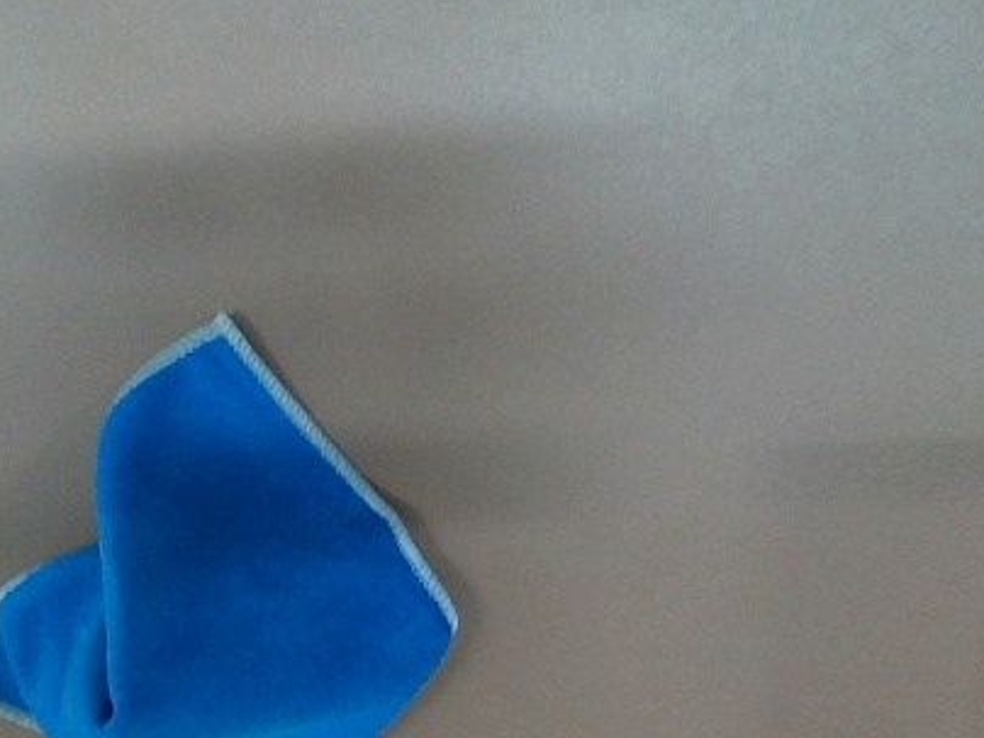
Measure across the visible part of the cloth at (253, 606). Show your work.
Real span ~ 14.1 cm
Edge pixels: (98, 512), (410, 702)
Span in the image = sqrt((410 - 98)**2 + (702 - 512)**2) = 365 px
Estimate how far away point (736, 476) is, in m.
0.340
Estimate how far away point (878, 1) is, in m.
0.283
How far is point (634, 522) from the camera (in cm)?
35.1
